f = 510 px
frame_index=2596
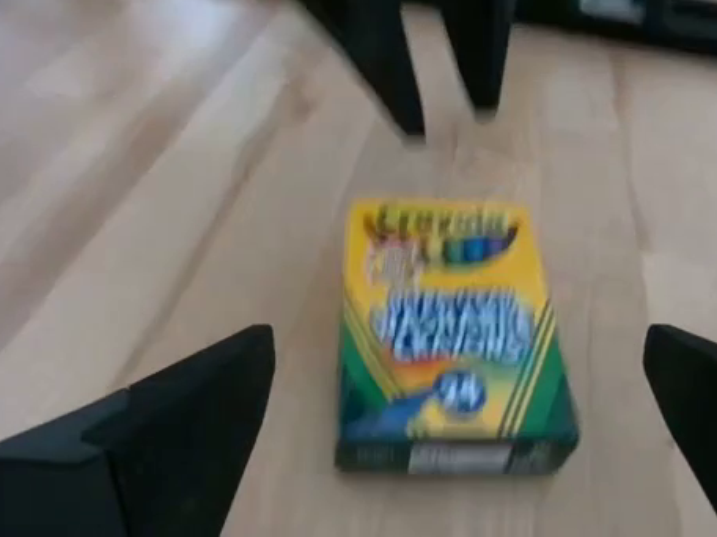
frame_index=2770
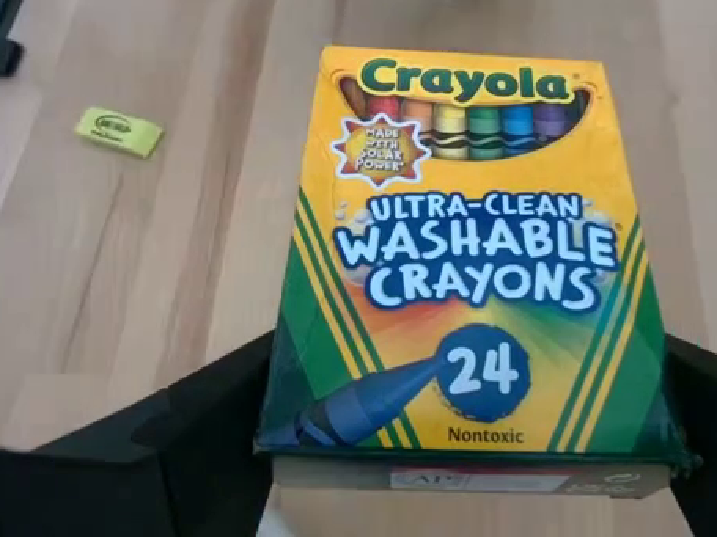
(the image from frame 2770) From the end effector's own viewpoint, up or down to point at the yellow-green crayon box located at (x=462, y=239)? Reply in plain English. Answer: Up, as the camera sees it.
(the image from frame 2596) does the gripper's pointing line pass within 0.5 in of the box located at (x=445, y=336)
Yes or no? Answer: No
